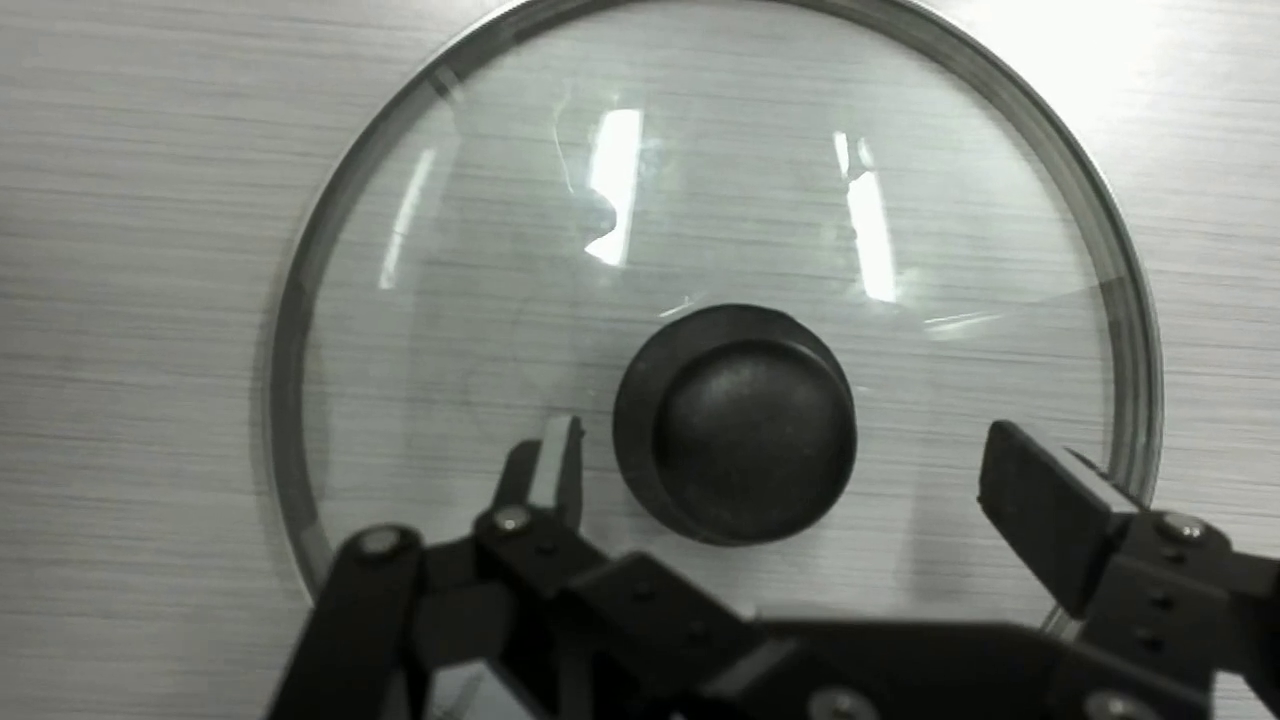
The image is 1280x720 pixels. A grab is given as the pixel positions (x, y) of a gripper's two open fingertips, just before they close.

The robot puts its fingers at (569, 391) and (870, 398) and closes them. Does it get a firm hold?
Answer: Yes

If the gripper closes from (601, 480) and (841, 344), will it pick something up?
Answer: Yes

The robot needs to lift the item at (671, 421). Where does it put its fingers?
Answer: [[616, 530], [824, 296]]

